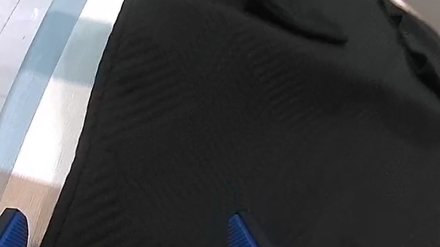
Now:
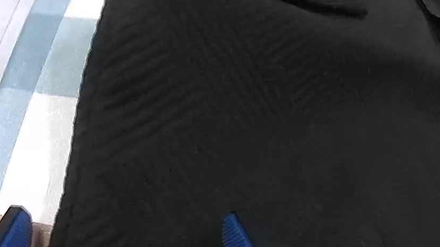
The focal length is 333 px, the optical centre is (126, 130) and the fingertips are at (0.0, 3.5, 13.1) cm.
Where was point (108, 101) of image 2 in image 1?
[115, 101]
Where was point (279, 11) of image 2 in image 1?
[269, 34]
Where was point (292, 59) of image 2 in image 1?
[278, 77]
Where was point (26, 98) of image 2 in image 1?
[41, 87]
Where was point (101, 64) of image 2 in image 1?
[112, 65]
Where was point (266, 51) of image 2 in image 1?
[256, 68]
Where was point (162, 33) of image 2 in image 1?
[166, 44]
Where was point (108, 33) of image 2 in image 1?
[120, 38]
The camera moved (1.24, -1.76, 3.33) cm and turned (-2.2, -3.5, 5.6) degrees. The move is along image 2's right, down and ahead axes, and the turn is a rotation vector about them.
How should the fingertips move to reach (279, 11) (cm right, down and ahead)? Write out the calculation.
Match in image 1: (269, 34)
Lens distortion: too large to triangulate
Depth ≈ 17.8 cm
Right of the camera ≈ 9.3 cm
Down from the camera ≈ -7.3 cm
Offset = (right, down, depth) - fingertips = (9.3, -7.3, 17.8) - (0.0, 3.5, 13.1) = (9.3, -10.8, 4.7) cm
Between the fingers? no
